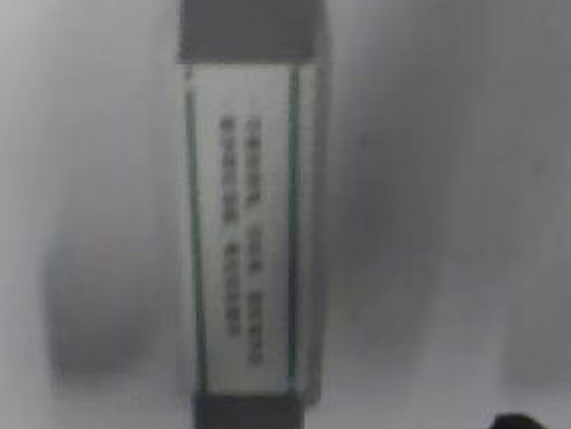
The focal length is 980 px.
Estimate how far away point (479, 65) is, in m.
0.117
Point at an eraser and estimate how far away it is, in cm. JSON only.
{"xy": [251, 37], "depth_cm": 11.0}
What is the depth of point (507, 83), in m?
0.118
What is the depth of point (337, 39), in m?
0.116
